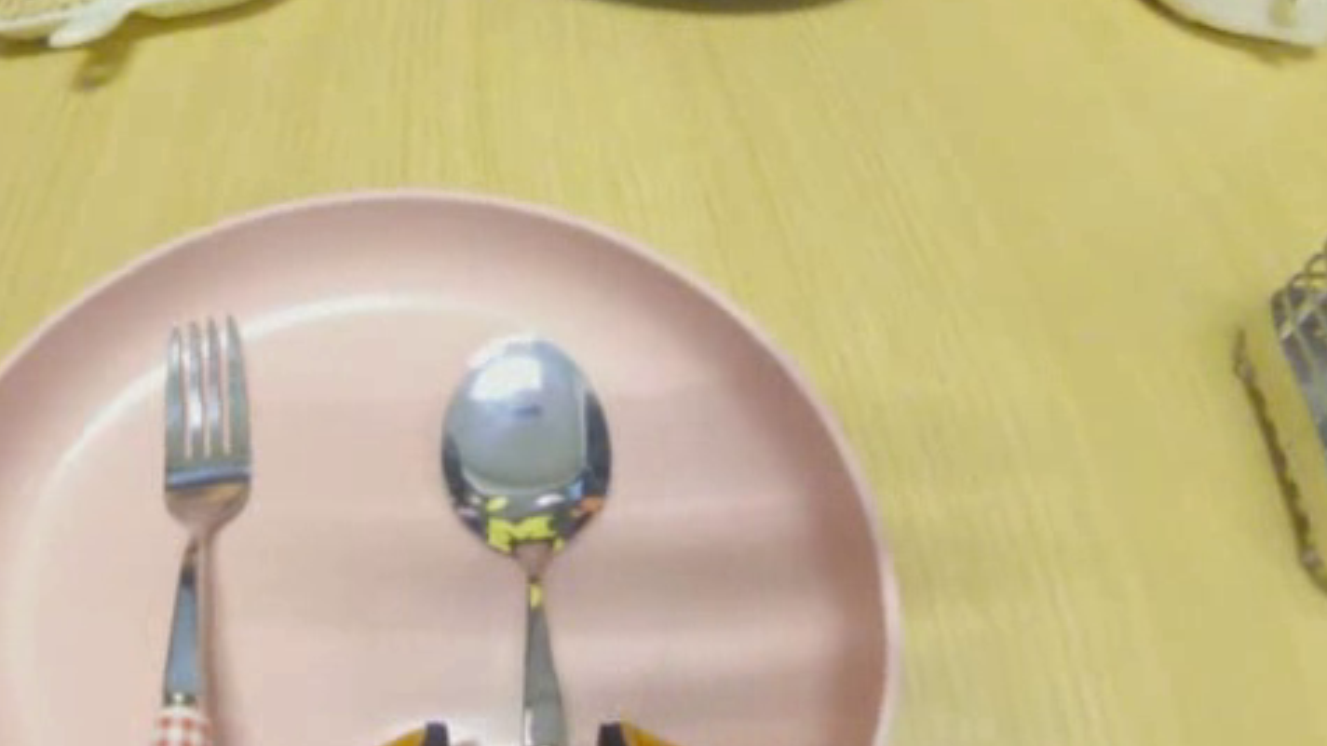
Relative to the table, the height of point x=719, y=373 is 2.0 centimeters.
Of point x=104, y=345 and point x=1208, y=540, point x=104, y=345 is higher.
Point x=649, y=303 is 2.2 centimeters above the table.
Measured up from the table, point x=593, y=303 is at 1.7 centimeters.
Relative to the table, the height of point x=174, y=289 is 2.2 centimeters.
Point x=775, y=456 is 1.7 centimeters above the table.
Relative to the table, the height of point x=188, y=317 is 1.6 centimeters.
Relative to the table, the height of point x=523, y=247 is 2.2 centimeters.
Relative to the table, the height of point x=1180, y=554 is 0.0 centimeters.
